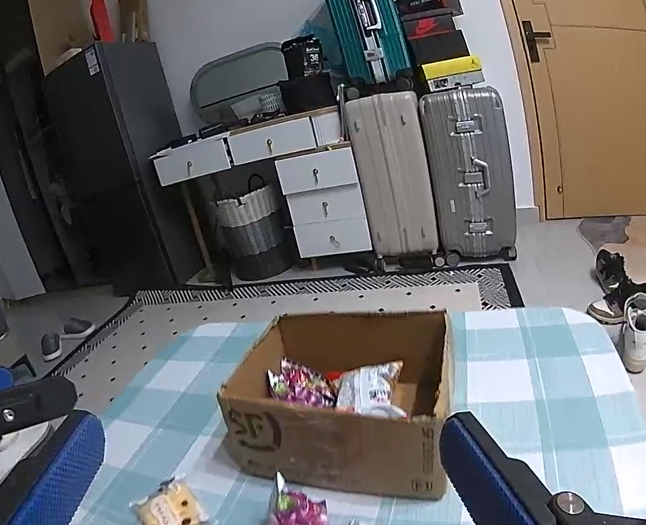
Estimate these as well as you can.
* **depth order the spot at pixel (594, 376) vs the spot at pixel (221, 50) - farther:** The spot at pixel (221, 50).
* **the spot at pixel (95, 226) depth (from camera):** 2.62 metres.
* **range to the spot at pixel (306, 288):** 2.09 metres.
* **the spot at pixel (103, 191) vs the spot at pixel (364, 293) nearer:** The spot at pixel (364, 293).
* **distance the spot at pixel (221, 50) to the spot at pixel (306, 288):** 1.68 metres.
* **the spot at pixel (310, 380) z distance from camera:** 0.50 metres.
